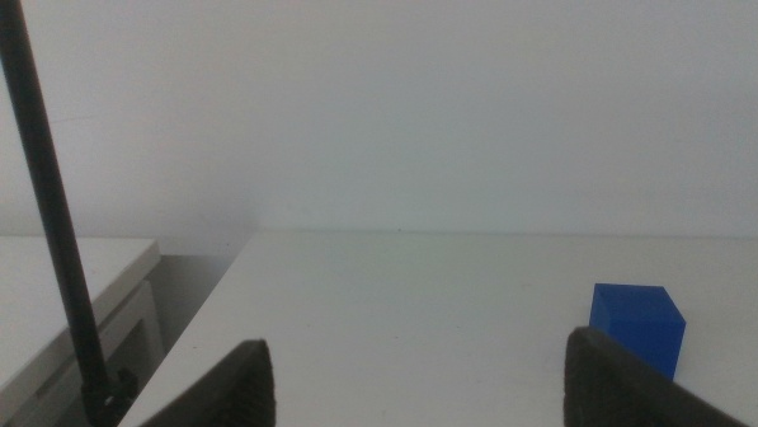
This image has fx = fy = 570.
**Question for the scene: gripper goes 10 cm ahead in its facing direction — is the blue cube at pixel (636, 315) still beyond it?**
Yes.

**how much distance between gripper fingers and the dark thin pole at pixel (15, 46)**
41.3 cm.

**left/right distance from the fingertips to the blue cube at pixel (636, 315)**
Right by 15.2 cm.

